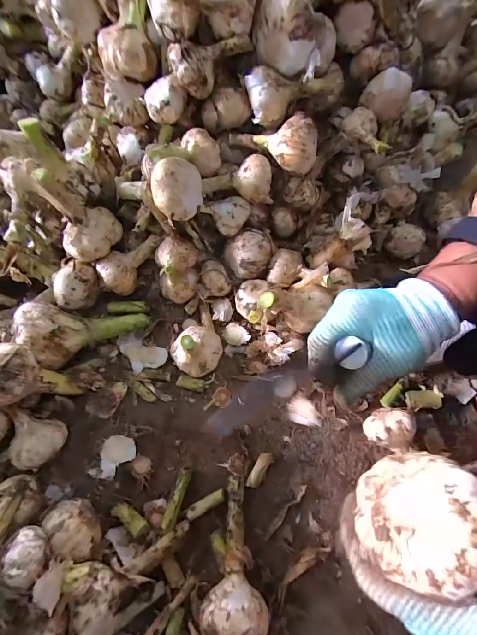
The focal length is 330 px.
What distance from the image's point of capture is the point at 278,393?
0.396m

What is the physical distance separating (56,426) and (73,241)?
0.197m

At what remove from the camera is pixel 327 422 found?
390 mm

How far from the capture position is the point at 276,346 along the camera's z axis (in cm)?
38.8

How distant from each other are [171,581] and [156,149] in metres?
0.433

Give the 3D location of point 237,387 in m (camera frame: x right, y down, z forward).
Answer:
(-0.001, 0.085, 0.397)

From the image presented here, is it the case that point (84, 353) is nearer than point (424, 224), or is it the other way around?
point (84, 353)

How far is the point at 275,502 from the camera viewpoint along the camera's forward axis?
357 millimetres

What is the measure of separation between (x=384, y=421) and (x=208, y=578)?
241 mm

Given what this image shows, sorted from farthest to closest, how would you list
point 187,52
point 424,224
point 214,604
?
1. point 424,224
2. point 187,52
3. point 214,604

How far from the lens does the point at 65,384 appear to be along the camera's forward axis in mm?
360

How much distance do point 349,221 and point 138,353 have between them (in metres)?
0.288

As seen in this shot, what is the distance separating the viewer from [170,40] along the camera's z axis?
1.081 feet

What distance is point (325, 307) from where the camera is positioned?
0.378m

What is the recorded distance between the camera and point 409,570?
0.537 feet

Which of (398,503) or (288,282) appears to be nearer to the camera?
(398,503)

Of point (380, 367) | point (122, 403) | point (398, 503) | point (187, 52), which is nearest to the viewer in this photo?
point (398, 503)

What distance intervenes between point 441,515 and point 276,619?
0.816 feet

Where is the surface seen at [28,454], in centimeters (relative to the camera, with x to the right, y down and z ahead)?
(-20.3, 13.2, 31.7)

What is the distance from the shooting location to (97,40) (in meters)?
0.383

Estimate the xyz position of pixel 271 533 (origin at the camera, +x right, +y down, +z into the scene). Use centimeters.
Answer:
(3.4, 22.7, 34.6)

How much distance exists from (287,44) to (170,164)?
0.167 meters

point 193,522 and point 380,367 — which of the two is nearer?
point 380,367
